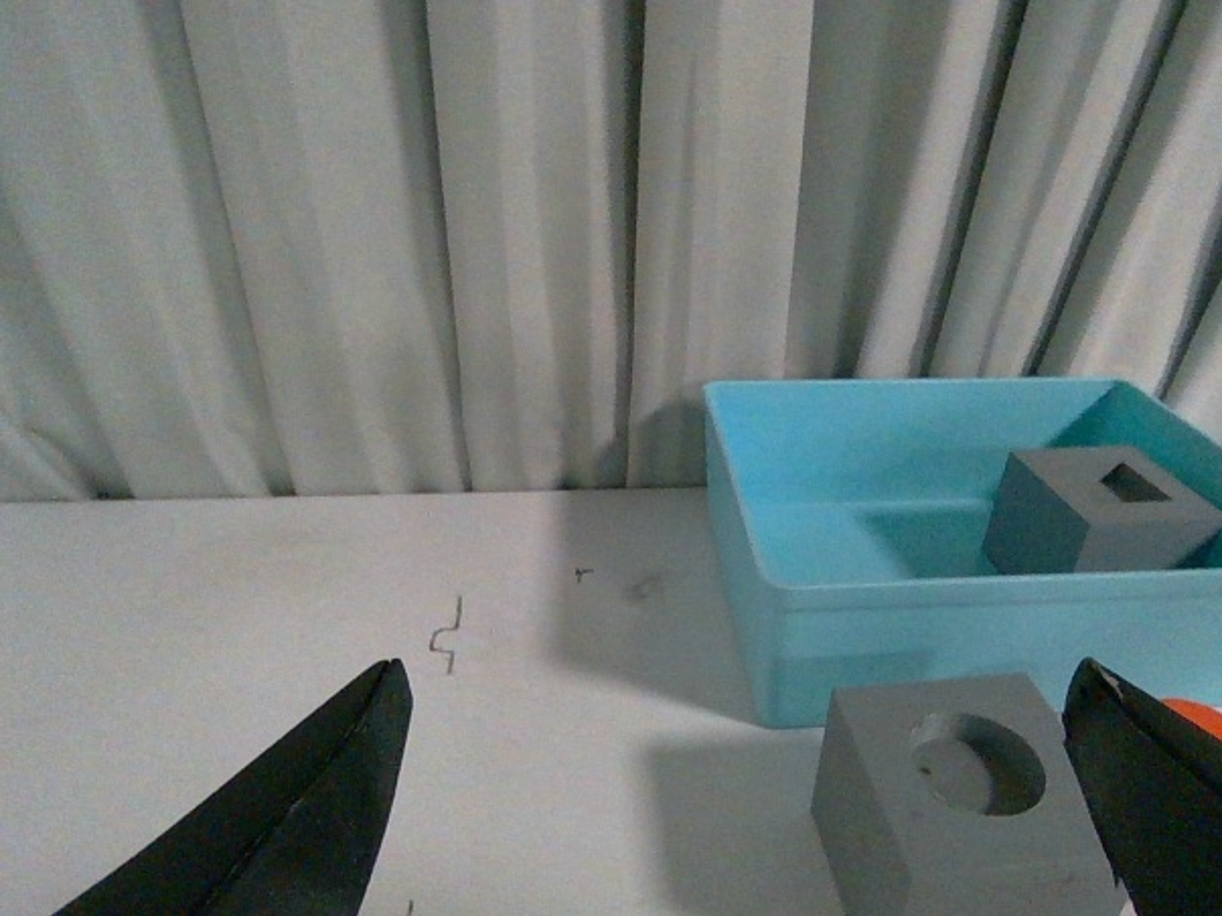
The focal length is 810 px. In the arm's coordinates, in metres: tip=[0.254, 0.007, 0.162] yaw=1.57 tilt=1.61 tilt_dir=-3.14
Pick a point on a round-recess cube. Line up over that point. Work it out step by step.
Round-recess cube: pixel (973, 842)
Spot straight below the gripper: below the image
Error right in the image: about 0.110 m
Error up in the image: about 0.110 m
Image right, in the arm's axes = (cos(yaw), sin(yaw)) = (cos(1.57), sin(1.57)) = (0.001, 1.000)
Image up, in the arm's axes = (-sin(yaw), cos(yaw)) = (-1.000, 0.001)
Move = error right * image right + error up * image up = 0.110 * (0.001, 1.000) + 0.110 * (-1.000, 0.001) = (-0.110, 0.110) m
Target = tip + move = (0.254, 0.007) + (-0.110, 0.110) = (0.144, 0.117) m
Distance to move = sqrt((-0.110)^2 + 0.110^2) = 0.156 m
Lined up already (within 0.02 m)? 0.156 >= 0.02, so no
